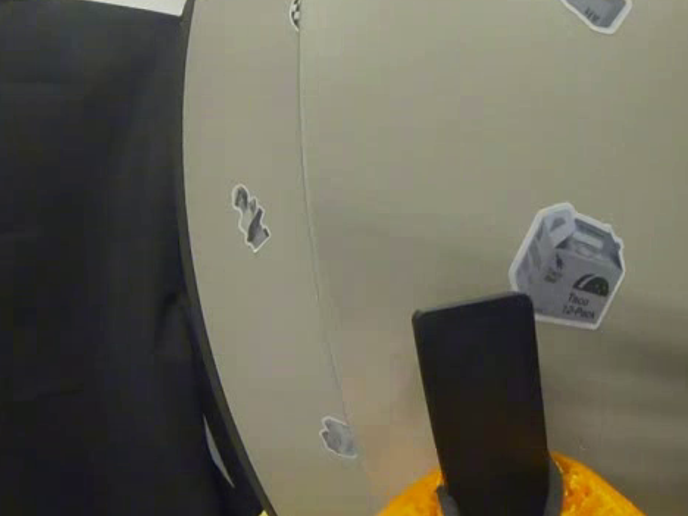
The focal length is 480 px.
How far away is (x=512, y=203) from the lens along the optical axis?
0.530 feet

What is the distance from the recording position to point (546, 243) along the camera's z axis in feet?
0.511

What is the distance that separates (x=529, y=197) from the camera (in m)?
0.158

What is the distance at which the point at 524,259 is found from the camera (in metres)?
0.160

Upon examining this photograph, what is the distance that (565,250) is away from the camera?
15.3 centimetres

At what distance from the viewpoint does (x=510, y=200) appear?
16.2 cm

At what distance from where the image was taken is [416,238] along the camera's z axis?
185 millimetres

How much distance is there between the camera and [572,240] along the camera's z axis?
151mm

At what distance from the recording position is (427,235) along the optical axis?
182 millimetres
